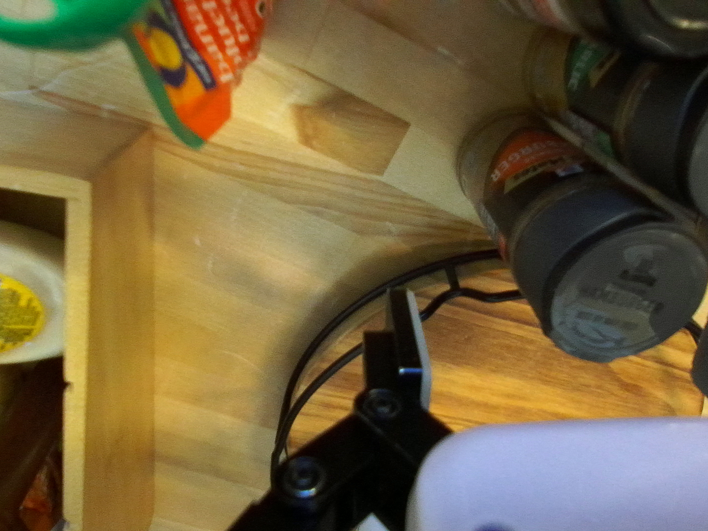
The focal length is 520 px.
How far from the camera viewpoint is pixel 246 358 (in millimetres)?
282

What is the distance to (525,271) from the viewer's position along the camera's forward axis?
0.483 feet

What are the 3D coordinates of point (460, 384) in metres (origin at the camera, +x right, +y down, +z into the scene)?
(0.054, 0.061, 0.264)

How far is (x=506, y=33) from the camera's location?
20.6 cm

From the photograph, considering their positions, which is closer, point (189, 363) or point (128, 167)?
point (128, 167)

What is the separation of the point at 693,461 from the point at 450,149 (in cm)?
17.3

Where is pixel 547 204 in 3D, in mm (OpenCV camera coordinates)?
(54, -17, 145)

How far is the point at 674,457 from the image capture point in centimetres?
7.5

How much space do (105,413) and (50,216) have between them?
0.086 metres

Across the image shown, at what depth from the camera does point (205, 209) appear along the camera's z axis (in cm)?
23.7

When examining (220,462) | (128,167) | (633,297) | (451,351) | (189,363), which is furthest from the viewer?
(220,462)

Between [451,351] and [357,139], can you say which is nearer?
[357,139]

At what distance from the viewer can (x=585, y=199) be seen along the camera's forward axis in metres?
0.139

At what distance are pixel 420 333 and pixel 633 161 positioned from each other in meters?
0.072

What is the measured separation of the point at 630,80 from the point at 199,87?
0.109m

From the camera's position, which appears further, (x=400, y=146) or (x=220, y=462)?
(x=220, y=462)

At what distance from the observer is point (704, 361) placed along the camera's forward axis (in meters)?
0.148

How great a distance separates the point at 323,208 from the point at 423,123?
5.8 cm

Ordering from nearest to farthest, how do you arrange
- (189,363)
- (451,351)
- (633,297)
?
(633,297)
(451,351)
(189,363)

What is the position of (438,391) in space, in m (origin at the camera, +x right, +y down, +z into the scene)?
(0.044, 0.065, 0.266)

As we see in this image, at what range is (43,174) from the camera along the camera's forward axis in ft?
0.522

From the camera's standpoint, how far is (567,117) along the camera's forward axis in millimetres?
178

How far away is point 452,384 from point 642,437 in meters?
0.189
